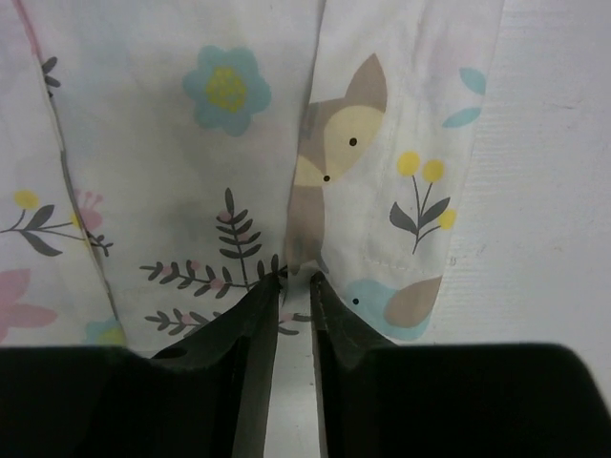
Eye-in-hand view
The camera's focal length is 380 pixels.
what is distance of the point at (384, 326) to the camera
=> 16.5cm
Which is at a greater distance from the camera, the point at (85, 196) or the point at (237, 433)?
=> the point at (85, 196)
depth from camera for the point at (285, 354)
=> 16.7cm
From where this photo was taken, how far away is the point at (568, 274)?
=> 16.3cm
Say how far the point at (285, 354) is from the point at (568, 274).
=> 12.8cm
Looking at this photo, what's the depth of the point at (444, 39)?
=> 11.9cm
